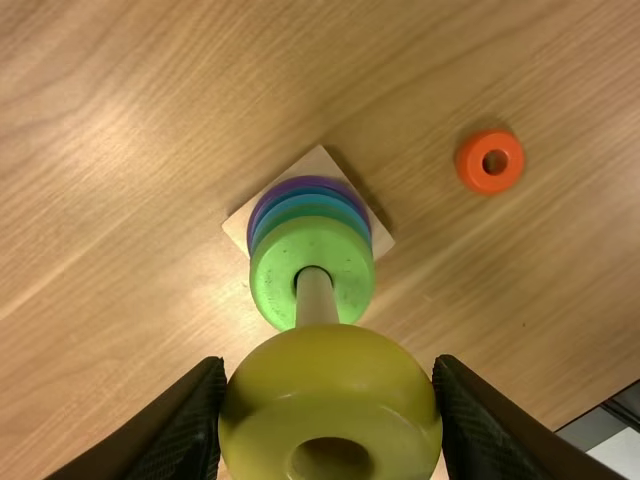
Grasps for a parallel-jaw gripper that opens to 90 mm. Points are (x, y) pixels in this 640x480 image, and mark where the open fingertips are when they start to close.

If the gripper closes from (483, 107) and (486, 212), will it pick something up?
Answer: Yes

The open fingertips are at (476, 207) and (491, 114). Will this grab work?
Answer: Yes

